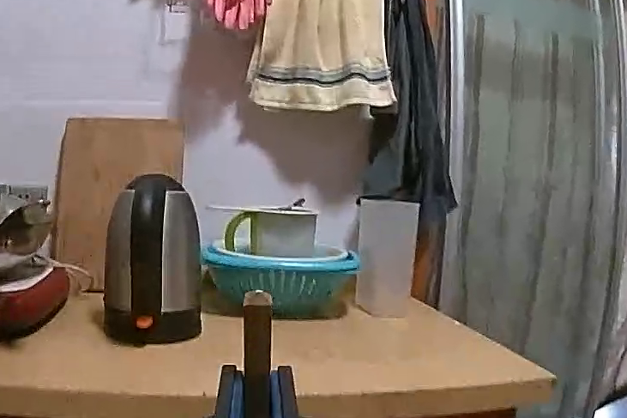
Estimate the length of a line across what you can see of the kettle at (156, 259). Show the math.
Actual span ≈ 13.8 cm
Opposite edges: (105, 259), (200, 259)
Apparent span = 200 − 105 = 95 px
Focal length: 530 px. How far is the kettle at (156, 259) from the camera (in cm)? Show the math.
Depth = focal length × actual span / apparent span = 530 × 13.8 / 95 = 77.0 cm
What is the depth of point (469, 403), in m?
0.62
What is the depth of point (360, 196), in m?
1.16
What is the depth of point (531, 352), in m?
1.59
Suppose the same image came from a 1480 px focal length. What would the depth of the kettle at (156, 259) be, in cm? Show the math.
Depth = focal length × actual span / apparent span = 1480 × 13.8 / 95 = 215.0 cm
